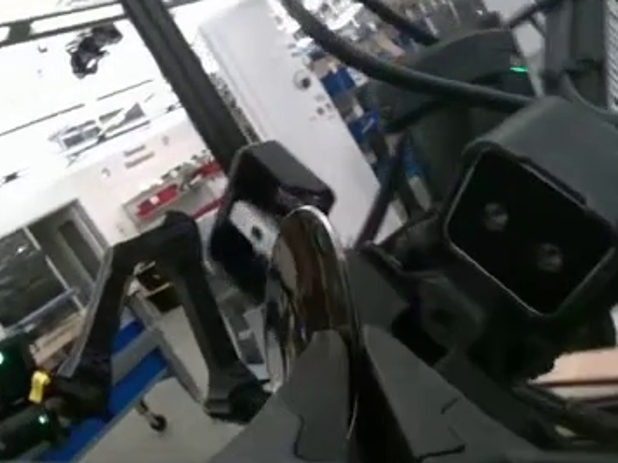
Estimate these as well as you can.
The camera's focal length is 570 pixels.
**Question:** Quick one: depth of the surface at <208, 46>?
[A] 190 cm [B] 416 cm
**Answer:** B

**Question:** Quick one: depth of the surface at <6, 383>?
[A] 49 cm [B] 70 cm
**Answer:** B

**Question:** Quick one: depth of the surface at <448, 214>?
[A] 17 cm [B] 9 cm [C] 3 cm [D] 5 cm
**Answer:** A

**Question:** Quick one: depth of the surface at <331, 117>?
[A] 441 cm [B] 856 cm
**Answer:** A

**Question:** Quick one: depth of the surface at <458, 432>?
[A] 4 cm [B] 6 cm [C] 12 cm
**Answer:** B

**Question:** Quick one: depth of the surface at <310, 154>?
[A] 433 cm [B] 772 cm
**Answer:** A

**Question:** How far off is the surface at <580, 387> from whoever took this picture?
[A] 41 cm [B] 62 cm
**Answer:** B

